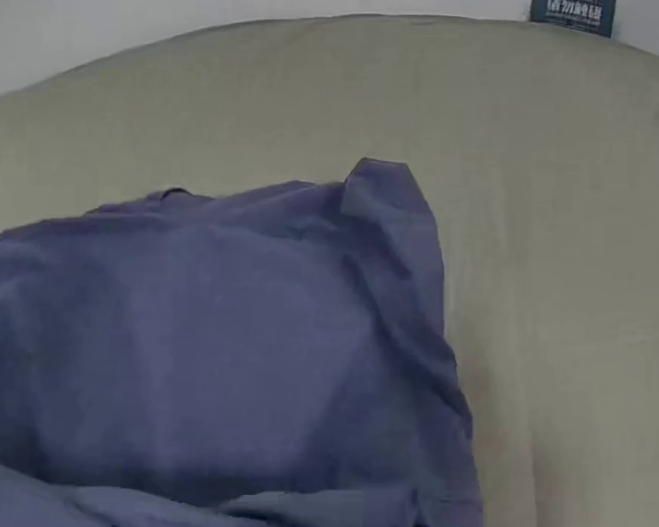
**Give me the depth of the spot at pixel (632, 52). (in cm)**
approx. 59.0 centimeters

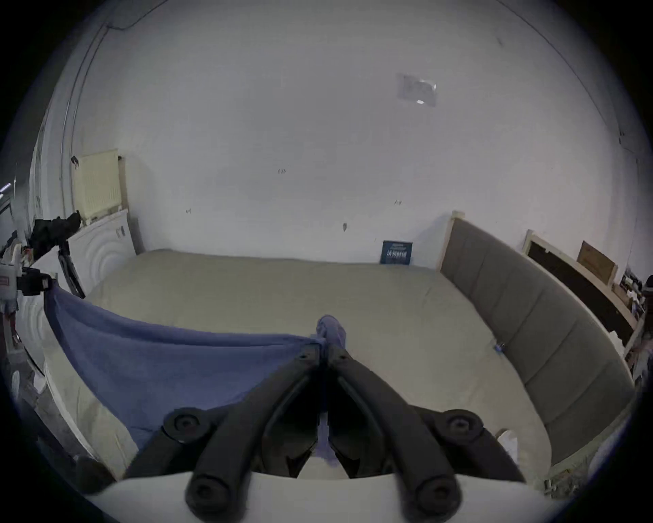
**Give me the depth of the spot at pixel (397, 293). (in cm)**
approx. 78.1 centimeters

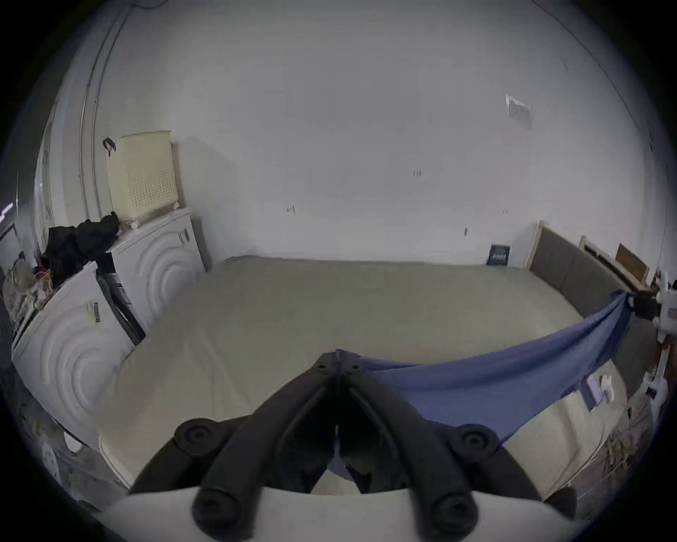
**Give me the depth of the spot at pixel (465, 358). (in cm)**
approx. 48.5 centimeters

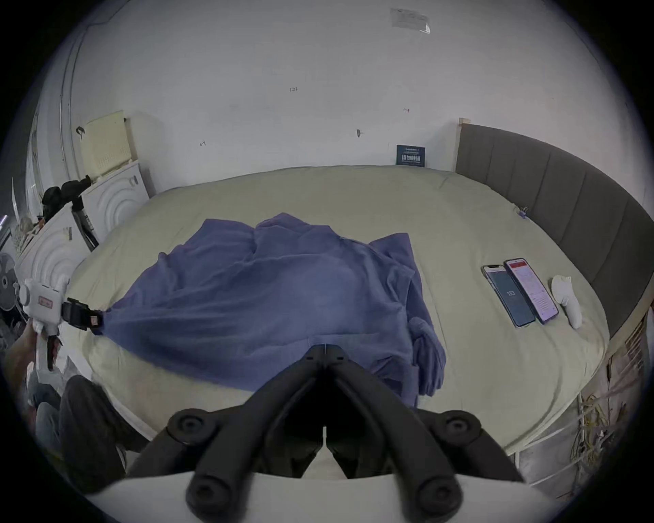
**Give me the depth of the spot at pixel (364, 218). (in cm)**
approx. 45.7 centimeters

